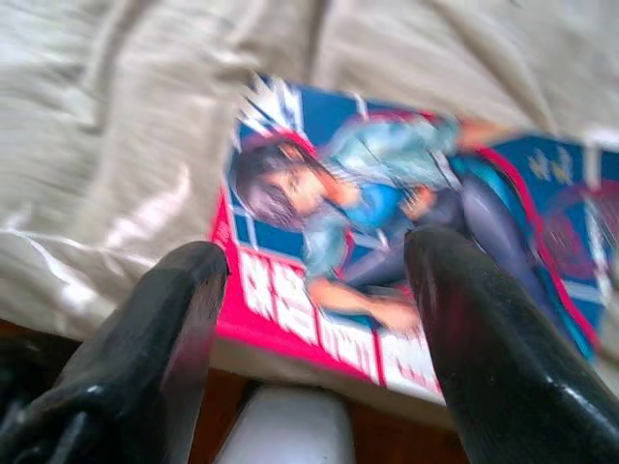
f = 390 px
Q: How far is the glossy pink-and-blue comic book at <372, 208> from where the picture was taken?
A: 21.5 cm
Q: Work out how far pixel <586, 321> is from the camera's viewpoint.
A: 19.8 cm
Q: What's the camera depth reading for pixel <100, 104>?
A: 24.6 cm
Q: In this picture, how far from the camera is pixel <35, 85>?
A: 25.1 cm
Q: For the log: distance between pixel <100, 104> and the glossy pink-and-blue comic book at <372, 208>?
A: 18.6 cm
Q: Need depth of pixel <395, 386> from the camera.
A: 21.3 cm
